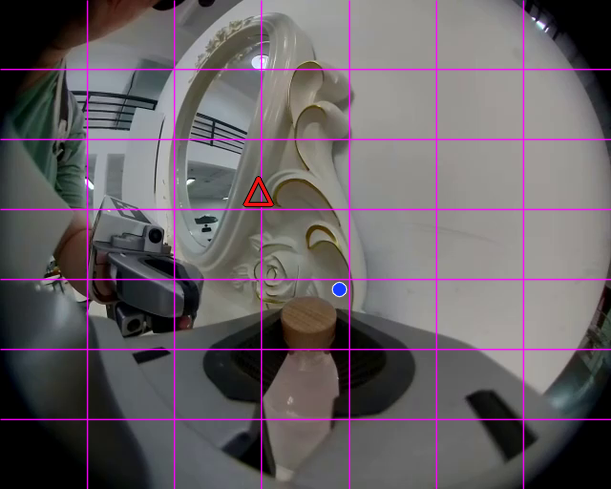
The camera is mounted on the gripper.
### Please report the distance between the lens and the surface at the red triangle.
Around 151 mm.

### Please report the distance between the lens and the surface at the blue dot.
It's roughly 124 mm from the lens.

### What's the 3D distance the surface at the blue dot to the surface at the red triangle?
About 131 mm.

